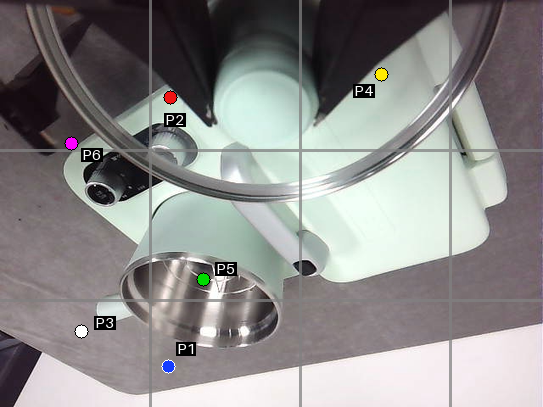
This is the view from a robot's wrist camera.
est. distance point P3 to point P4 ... 75.1 centimetres
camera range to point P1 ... 82.4 centimetres
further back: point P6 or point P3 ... point P3
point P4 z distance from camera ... 25.0 centimetres
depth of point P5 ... 44.3 centimetres
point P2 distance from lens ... 31.4 centimetres
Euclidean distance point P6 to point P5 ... 21.3 centimetres
